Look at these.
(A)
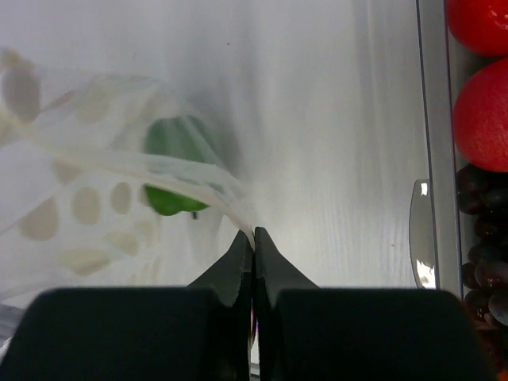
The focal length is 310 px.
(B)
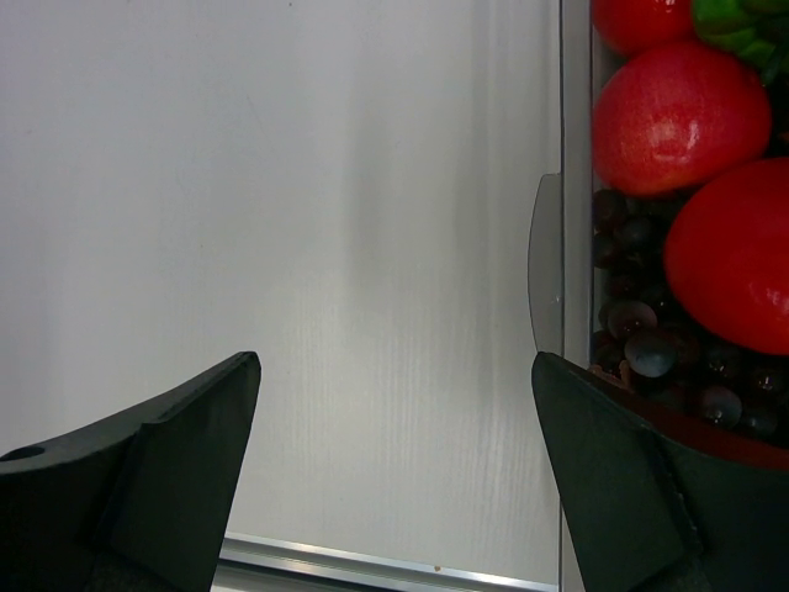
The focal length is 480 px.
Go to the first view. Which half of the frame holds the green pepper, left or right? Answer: left
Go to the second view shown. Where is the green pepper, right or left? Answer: right
